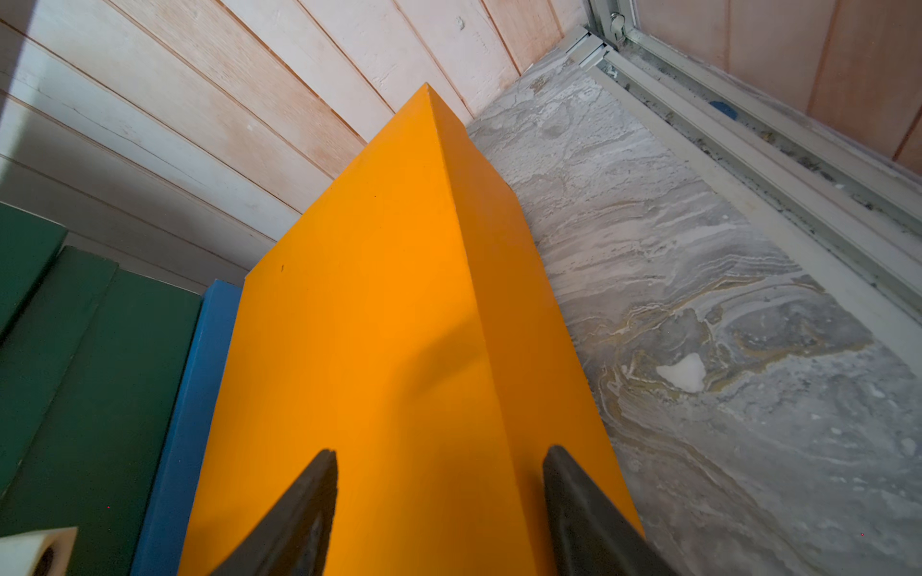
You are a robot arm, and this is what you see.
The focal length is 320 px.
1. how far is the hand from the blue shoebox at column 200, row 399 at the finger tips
I'd put it at 320 millimetres.
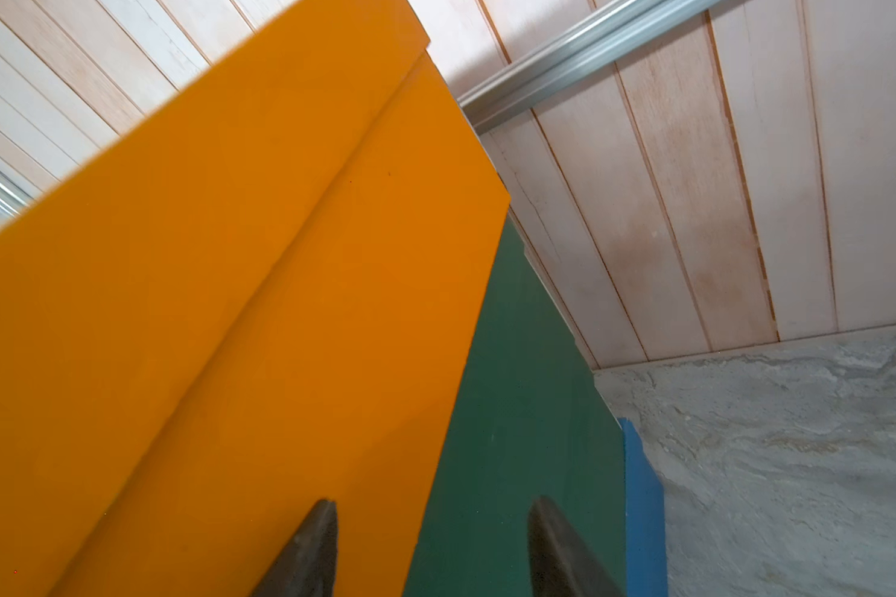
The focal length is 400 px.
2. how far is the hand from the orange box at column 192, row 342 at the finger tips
I'd put it at 66 millimetres.
